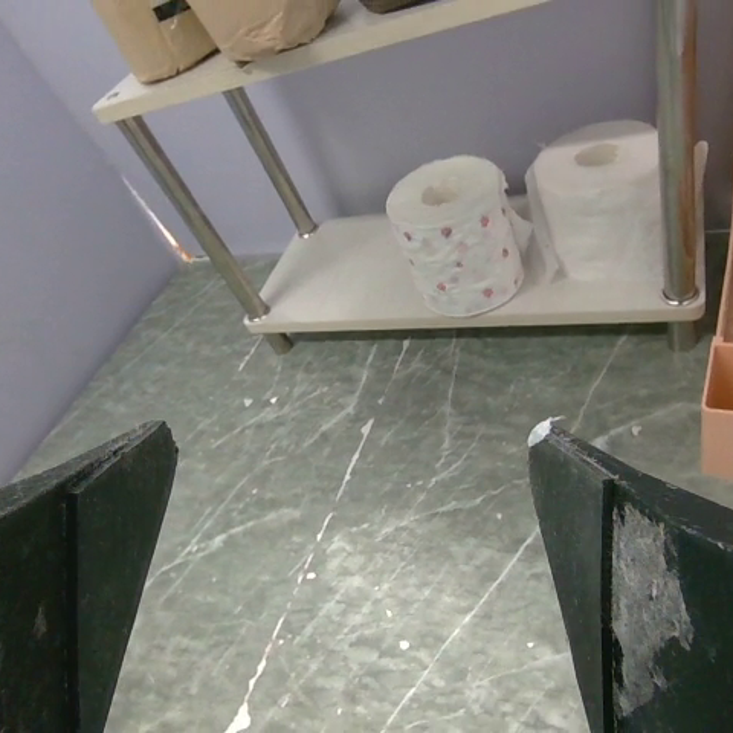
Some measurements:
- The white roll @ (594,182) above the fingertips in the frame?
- yes
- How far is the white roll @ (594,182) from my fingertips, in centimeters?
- 43.6 cm
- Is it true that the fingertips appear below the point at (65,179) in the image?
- yes
